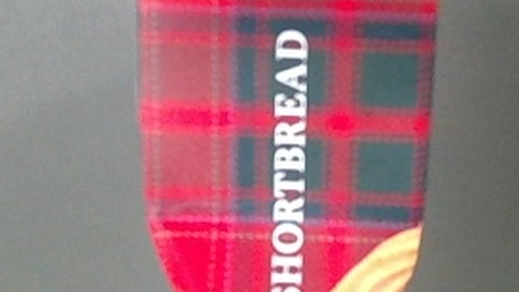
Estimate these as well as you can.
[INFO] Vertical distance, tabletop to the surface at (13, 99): 0 millimeters
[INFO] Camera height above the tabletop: 395 millimeters
